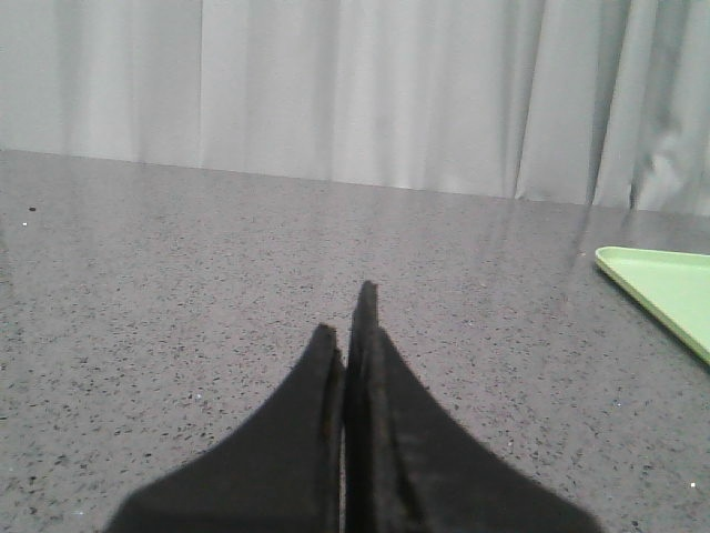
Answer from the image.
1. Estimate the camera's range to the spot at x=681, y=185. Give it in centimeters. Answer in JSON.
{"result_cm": 75.8}
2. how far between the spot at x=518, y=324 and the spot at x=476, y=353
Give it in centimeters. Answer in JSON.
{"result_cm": 6.0}
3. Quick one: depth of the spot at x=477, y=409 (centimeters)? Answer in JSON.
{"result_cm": 28.5}
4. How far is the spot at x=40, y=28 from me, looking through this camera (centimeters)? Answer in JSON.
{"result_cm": 70.7}
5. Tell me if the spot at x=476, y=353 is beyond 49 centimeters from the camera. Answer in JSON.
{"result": false}
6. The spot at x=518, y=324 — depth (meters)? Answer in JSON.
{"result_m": 0.383}
